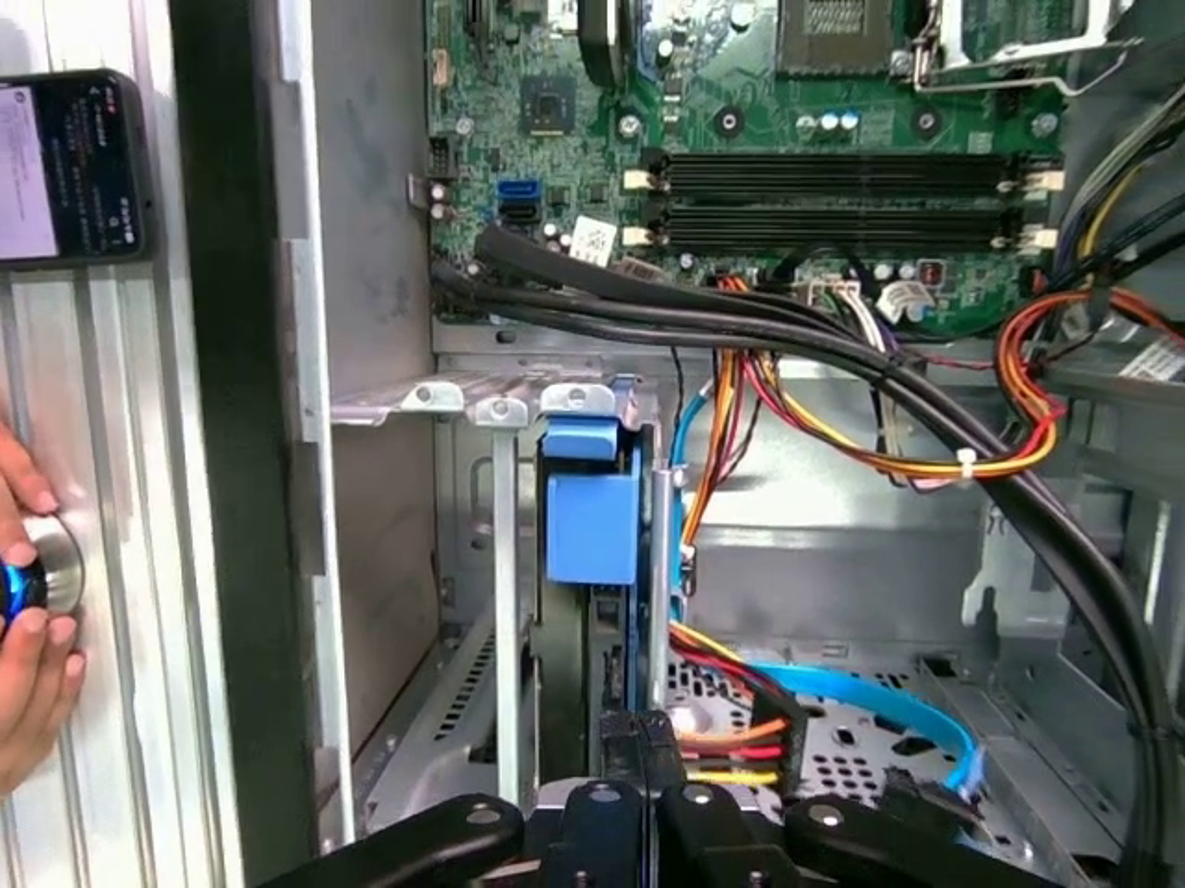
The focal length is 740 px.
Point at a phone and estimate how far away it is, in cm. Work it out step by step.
Location: (76, 208)
Edge pixels: (67, 73), (77, 267)
Apparent span = √((77 − 67)² + (267 − 73)²) = 194 px
Real span ≈ 8.1 cm
Depth = focal length × real span ÷ apparent span = 740 × 8.1 ÷ 194 = 30.9 cm
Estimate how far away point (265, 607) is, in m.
0.167
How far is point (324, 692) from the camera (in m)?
0.177
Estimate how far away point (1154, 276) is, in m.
0.290
